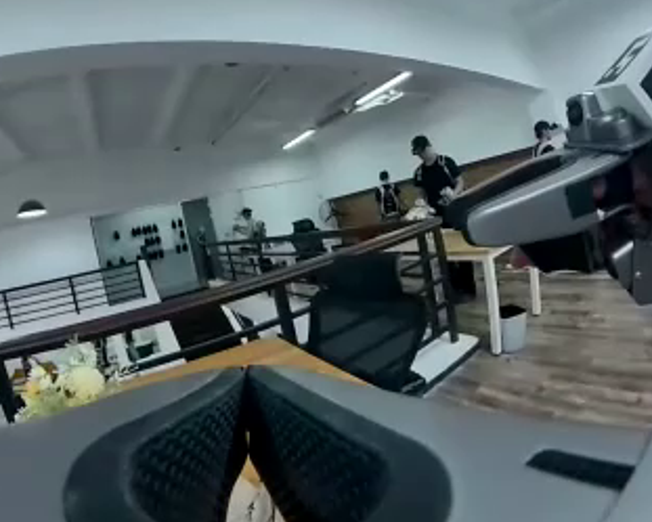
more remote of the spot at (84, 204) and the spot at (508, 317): The spot at (84, 204)
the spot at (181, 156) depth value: 6.29 meters
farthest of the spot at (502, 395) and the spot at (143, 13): The spot at (502, 395)
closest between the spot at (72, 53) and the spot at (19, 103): The spot at (72, 53)
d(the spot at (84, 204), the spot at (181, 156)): 2.41 meters
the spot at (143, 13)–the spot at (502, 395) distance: 2.83 meters
